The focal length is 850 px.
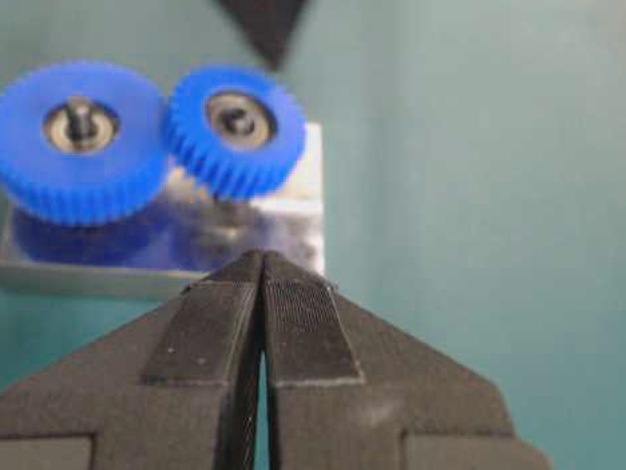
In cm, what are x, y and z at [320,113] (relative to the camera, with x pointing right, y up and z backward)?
(0.4, 6.4, -45.0)

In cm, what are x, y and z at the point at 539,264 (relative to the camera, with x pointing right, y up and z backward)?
(10.7, -1.4, -40.7)

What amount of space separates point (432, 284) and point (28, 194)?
18.2cm

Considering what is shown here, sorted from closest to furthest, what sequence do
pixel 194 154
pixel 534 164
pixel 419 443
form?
pixel 419 443
pixel 194 154
pixel 534 164

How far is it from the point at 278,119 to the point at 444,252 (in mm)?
113

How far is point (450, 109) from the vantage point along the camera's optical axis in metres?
0.464

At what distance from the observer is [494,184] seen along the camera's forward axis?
17.09 inches

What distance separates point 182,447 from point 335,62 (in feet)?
1.353

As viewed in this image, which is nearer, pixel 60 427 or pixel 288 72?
pixel 60 427

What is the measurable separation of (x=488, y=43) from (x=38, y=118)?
0.276m

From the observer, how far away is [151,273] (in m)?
0.352

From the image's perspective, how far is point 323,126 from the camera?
44.4 cm

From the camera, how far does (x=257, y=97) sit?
34.4cm

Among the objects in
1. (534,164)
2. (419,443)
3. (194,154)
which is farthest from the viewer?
(534,164)

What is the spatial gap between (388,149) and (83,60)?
6.63 inches

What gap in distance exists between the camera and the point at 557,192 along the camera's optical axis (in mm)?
436

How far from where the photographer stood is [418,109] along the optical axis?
0.461m

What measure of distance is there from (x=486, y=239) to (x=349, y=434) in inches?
13.36

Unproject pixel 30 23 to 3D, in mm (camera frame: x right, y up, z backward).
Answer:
(-155, 116, -463)

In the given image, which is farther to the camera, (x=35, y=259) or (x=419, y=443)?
(x=35, y=259)

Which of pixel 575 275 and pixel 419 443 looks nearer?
pixel 419 443

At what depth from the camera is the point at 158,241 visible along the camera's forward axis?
1.190 feet

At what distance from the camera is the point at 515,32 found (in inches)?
20.12
